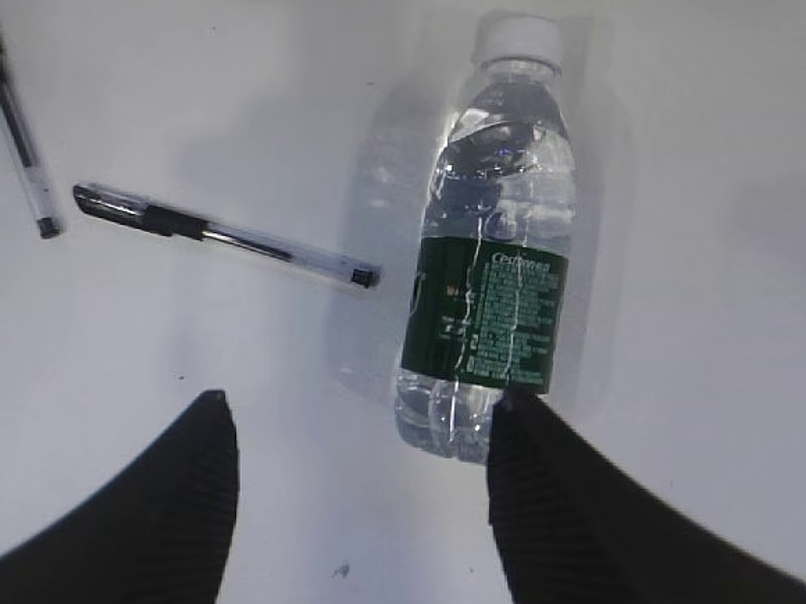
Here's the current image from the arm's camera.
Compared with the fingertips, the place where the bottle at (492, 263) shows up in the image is higher.
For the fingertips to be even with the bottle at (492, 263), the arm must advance 0.13 m.
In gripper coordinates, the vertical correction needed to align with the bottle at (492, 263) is 0.03 m down.
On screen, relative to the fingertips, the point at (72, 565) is lower.
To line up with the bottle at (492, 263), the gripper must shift right.
